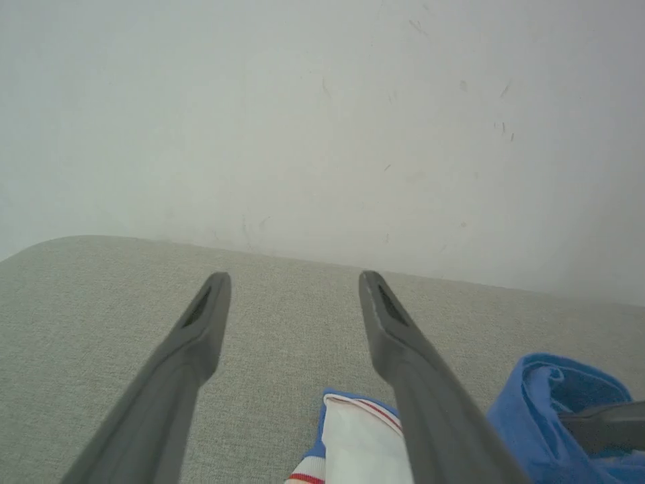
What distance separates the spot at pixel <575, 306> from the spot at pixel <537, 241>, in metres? about 0.203 metres
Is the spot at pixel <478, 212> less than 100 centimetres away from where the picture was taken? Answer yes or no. yes
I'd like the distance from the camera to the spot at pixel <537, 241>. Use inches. about 23.8 inches
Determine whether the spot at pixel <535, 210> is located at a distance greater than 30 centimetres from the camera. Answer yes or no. yes
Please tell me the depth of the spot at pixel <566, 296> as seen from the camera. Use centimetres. about 65.4 centimetres
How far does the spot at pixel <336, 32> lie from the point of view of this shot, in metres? about 0.459 metres
